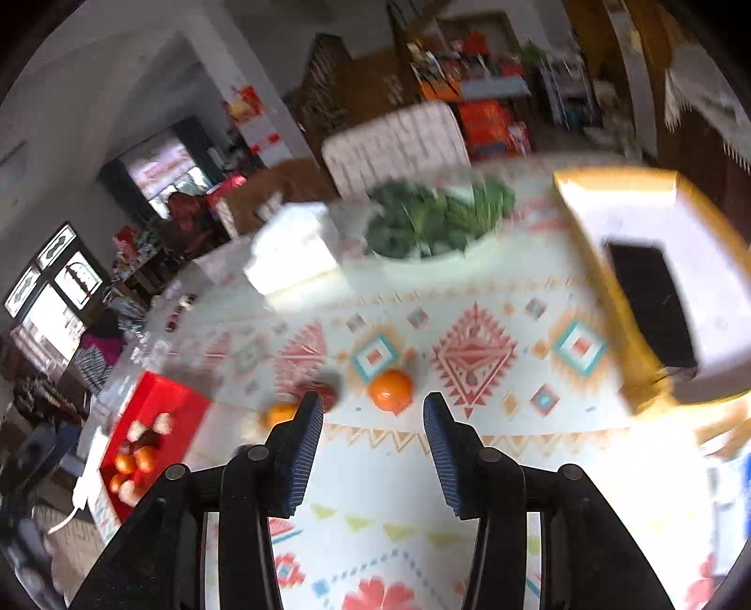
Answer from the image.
To protect a centred gripper from the red tray located at column 157, row 394, on which side should a bumper pad go, left or right?
Left
If the photo were flipped vertically, which side would the red tray located at column 157, row 394 be on, left or right?
Left
